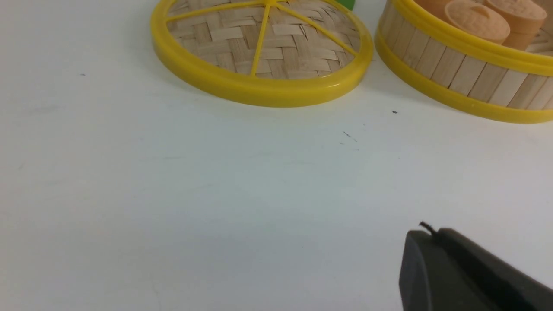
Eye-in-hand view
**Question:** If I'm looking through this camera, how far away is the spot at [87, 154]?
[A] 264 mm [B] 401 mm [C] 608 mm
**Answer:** [A]

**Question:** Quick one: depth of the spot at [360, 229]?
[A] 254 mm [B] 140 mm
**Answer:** [A]

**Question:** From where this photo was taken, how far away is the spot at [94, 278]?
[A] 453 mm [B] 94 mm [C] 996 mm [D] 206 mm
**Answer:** [D]

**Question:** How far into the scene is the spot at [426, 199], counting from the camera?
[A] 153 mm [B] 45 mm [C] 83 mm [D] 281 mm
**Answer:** [D]

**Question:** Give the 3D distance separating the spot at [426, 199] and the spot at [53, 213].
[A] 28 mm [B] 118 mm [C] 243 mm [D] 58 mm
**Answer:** [C]

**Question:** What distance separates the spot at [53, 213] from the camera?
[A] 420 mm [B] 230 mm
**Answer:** [B]

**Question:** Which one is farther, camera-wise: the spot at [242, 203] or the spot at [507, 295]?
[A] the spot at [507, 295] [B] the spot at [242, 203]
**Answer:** [B]

